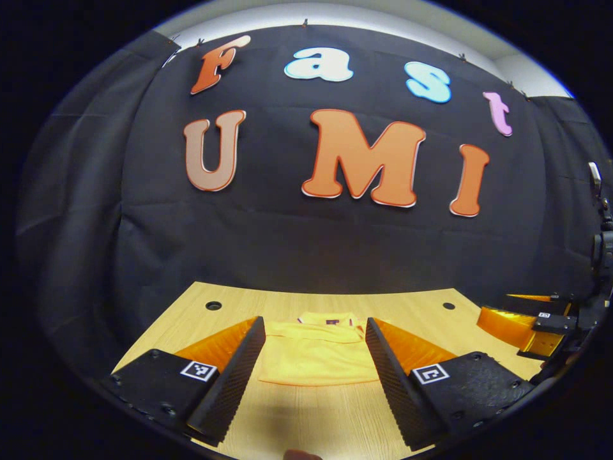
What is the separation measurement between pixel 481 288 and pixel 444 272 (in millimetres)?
351

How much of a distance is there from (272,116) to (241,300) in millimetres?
665

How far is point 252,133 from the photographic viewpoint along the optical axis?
518mm

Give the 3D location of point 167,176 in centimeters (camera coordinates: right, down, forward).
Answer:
(-46.5, -20.2, 54.5)

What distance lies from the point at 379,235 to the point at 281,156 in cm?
40.3

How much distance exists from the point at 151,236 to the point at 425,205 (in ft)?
3.199

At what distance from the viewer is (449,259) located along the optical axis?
64.9 cm

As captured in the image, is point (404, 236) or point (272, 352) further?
point (404, 236)

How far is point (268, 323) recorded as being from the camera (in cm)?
51.4

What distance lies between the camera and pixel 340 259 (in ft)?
2.120

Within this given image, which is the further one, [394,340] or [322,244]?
[322,244]

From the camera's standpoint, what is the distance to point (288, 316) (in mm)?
569

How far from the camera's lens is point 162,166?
53.2 centimetres

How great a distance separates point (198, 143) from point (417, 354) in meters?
0.710

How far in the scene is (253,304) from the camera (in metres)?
0.617

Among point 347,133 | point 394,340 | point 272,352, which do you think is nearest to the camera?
point 394,340

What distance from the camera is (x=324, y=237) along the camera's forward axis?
2.038 ft

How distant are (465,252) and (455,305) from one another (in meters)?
0.251

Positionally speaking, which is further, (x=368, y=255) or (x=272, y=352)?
(x=368, y=255)

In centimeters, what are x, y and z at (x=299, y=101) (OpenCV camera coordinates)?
(-2.6, -42.7, 49.1)

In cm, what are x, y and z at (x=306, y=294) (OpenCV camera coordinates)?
(-0.1, 26.2, 70.2)

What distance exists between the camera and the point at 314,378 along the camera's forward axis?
1.064 feet

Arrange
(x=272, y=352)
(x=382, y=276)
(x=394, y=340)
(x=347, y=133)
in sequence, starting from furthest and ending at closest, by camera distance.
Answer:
(x=382, y=276) > (x=347, y=133) > (x=272, y=352) > (x=394, y=340)
